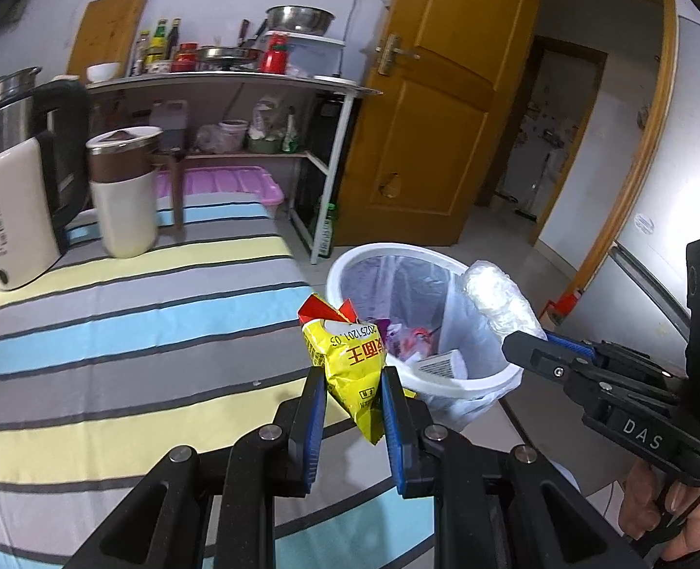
Query: distance camera the yellow snack packet near 351,361
I need it in centimetres.
Result: From the viewpoint of this photo, the yellow snack packet near 351,361 is 11.1 cm away.
Query: How far from the yellow snack packet near 351,361 is the spot at pixel 459,444 (centimetres)?
Result: The vector from the spot at pixel 459,444 to the yellow snack packet near 351,361 has a length of 5.3 cm.
Query: The spot at pixel 459,444 is how far from the camera (centimetres)?
Result: The spot at pixel 459,444 is at a depth of 6.9 cm.
Query: Please verify whether the lens is less than 420 cm from the spot at pixel 562,257. Write 1 for yes and 0 for no.
Result: 1
